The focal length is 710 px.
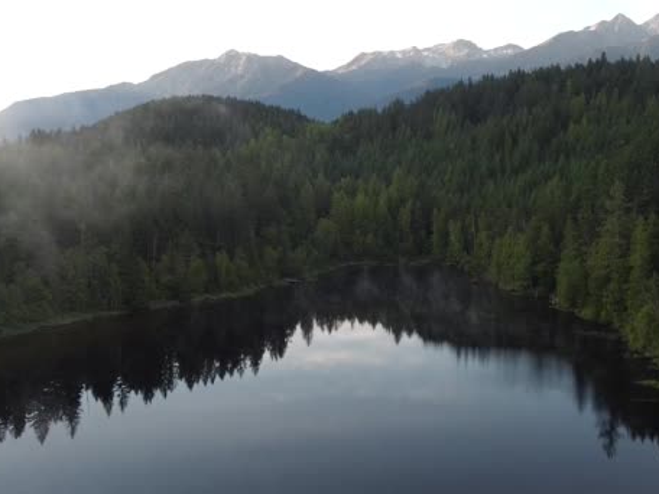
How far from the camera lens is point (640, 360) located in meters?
74.3

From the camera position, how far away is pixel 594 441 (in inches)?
2180

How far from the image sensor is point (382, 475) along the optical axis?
1982 inches

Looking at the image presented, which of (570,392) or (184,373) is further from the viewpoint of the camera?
(184,373)

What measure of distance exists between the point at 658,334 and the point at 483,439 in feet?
96.8

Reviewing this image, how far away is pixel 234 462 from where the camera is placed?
53563 mm

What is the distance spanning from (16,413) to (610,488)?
2009 inches

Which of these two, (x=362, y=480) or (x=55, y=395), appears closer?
(x=362, y=480)

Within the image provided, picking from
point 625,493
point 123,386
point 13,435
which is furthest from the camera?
point 123,386

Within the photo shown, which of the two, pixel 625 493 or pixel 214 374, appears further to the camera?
pixel 214 374

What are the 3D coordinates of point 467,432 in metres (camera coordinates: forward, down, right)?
(58.25, 15.21, 11.30)

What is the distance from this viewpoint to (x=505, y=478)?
49346mm

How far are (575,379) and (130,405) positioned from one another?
44.1 metres

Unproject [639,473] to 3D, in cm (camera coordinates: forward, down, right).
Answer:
(4941, 1571, 2154)

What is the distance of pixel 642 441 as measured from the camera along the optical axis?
54628mm

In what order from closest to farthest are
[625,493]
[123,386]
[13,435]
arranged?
[625,493] < [13,435] < [123,386]

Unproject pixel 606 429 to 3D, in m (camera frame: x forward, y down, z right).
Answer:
(57.47, 14.77, 22.36)

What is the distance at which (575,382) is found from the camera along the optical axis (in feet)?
232

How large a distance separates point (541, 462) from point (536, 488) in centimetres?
439

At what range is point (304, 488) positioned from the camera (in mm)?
48564

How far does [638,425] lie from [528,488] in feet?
50.0

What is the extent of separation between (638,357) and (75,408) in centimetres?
5740

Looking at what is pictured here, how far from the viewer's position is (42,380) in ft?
246
